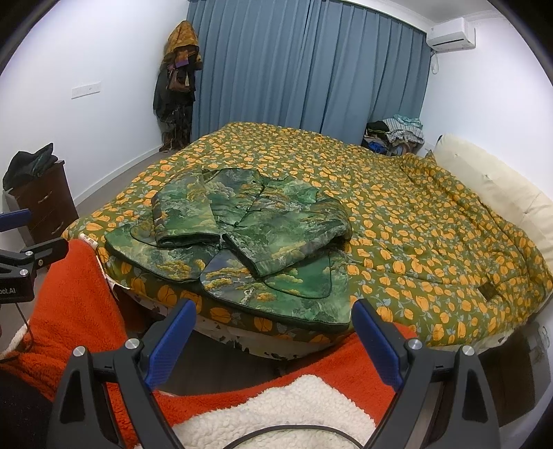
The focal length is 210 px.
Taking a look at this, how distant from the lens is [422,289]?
0.453 meters

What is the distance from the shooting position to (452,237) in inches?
28.13

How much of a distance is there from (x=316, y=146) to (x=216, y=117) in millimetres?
1738

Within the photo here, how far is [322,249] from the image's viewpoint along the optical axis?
1.565 ft

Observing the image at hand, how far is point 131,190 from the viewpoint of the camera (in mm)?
647

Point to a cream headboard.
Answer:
(498,180)

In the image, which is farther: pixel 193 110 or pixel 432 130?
pixel 193 110

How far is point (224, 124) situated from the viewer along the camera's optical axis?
2.451m

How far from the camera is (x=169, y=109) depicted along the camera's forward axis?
6.397 ft

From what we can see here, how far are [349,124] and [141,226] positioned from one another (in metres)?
2.485

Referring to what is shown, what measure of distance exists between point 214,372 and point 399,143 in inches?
107.41

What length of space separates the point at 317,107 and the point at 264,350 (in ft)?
8.447

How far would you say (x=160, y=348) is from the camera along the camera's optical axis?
7.5cm

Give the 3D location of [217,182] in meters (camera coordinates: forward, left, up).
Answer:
(0.693, 0.191, 0.189)

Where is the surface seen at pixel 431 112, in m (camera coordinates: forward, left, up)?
(1.616, -1.847, 1.463)

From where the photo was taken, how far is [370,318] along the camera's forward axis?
10.0cm

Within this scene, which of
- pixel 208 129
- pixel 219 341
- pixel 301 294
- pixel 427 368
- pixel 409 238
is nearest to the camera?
pixel 427 368

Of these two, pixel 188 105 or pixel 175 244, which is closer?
pixel 175 244
